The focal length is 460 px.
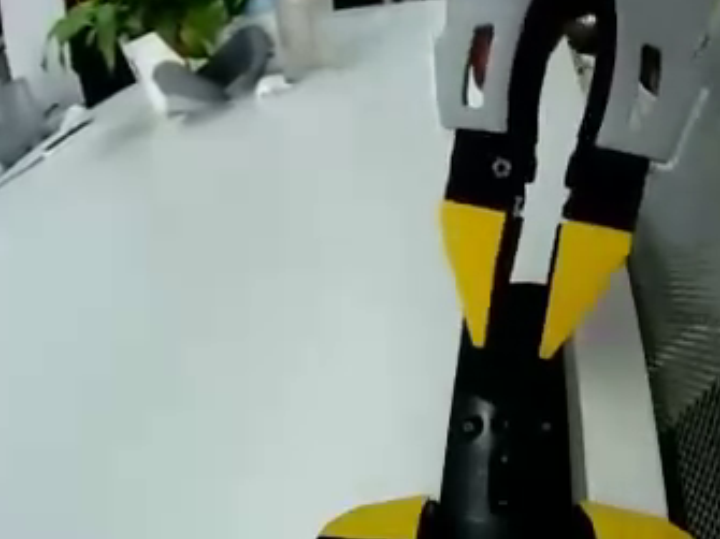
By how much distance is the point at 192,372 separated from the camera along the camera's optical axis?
0.198 m

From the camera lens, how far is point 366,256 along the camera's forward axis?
0.236m

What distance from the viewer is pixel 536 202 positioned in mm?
243

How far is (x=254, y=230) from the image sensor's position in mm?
283

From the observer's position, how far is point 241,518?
0.453 feet

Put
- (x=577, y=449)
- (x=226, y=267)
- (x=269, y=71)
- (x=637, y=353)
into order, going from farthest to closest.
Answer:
(x=269, y=71) > (x=226, y=267) > (x=637, y=353) > (x=577, y=449)

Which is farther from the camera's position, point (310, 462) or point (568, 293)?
point (310, 462)

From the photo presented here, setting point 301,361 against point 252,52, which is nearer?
point 301,361

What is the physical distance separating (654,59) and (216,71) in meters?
0.599

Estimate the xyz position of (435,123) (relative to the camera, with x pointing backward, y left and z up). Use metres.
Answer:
(-0.365, -0.058, 0.122)

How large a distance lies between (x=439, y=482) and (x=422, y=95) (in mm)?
387

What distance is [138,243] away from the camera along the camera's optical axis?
1.016 ft

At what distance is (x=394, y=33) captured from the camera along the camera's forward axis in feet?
2.574

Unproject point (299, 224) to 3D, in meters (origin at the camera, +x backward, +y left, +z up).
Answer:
(-0.275, 0.037, 0.027)

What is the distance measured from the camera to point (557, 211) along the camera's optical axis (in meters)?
0.233

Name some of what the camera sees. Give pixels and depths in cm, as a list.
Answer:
- wide white table (211,348): 20.8 cm
- slim black remote (506,467): 11.5 cm
- cup (301,13): 53.2 cm

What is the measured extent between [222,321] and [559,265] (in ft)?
0.539

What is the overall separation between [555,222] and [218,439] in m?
0.195
